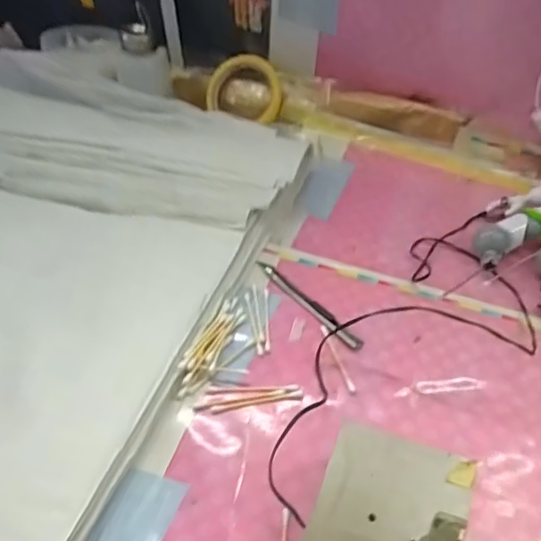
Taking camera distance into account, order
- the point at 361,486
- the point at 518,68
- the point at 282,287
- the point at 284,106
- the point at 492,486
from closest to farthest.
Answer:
the point at 361,486 → the point at 492,486 → the point at 282,287 → the point at 518,68 → the point at 284,106

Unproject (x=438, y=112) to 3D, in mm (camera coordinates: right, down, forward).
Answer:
(201, -185, 649)

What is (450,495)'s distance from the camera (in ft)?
1.014

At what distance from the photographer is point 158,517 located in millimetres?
364

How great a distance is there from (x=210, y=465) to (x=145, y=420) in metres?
0.058

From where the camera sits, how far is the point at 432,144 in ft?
2.137

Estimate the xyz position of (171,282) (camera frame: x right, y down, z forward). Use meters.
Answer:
(-0.128, 0.020, 0.742)

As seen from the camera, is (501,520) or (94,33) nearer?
(501,520)

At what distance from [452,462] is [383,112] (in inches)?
18.04

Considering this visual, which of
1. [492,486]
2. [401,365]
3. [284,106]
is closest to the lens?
[492,486]

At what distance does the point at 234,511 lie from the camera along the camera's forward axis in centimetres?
36.0

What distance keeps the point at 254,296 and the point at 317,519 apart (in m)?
0.235

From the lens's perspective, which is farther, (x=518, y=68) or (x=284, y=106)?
(x=284, y=106)

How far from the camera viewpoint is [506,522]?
1.137ft

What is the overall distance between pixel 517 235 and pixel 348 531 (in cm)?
35.1

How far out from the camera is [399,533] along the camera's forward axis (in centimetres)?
29.6

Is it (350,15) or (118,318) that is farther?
(118,318)

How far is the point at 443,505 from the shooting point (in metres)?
0.305

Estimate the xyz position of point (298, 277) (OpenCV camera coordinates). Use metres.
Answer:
(0.028, 0.008, 0.518)

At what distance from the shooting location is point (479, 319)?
0.477 meters

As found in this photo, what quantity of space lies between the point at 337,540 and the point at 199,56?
640mm

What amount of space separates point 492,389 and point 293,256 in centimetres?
22.8

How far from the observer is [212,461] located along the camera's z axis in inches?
15.21
